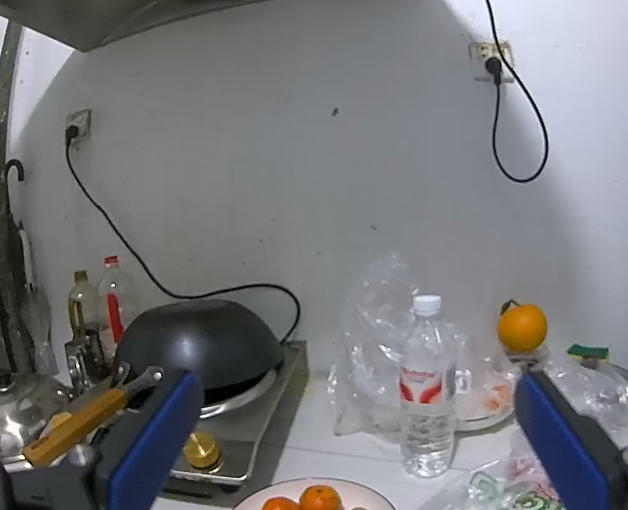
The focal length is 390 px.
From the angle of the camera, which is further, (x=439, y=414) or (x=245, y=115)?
(x=245, y=115)

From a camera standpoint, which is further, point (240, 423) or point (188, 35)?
point (188, 35)

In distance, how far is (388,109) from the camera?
72.8 centimetres

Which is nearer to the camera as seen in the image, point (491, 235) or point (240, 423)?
point (240, 423)

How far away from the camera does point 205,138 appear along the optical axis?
0.800 m

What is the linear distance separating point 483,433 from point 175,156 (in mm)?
802

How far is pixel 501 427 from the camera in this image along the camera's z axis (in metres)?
0.490

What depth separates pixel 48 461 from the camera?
31.6 cm

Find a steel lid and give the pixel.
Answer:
(8, 415)

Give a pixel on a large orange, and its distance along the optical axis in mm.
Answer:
(522, 326), 607 mm

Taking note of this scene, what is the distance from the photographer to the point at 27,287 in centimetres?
88.1

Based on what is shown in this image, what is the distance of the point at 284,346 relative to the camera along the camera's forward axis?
76.9cm

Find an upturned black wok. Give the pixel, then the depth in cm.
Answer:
[205, 345], 55.4 cm

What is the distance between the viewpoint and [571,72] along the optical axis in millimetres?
644

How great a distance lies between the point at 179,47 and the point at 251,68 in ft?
0.680

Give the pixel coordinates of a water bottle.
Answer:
[426, 390]

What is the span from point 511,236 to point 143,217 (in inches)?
31.48

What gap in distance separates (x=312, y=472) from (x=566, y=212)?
0.680m

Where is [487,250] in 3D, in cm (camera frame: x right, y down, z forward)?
(34.0, -1.1, 71.7)

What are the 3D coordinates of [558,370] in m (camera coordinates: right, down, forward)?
(0.280, 0.133, 0.371)

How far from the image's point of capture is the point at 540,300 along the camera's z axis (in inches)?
27.68
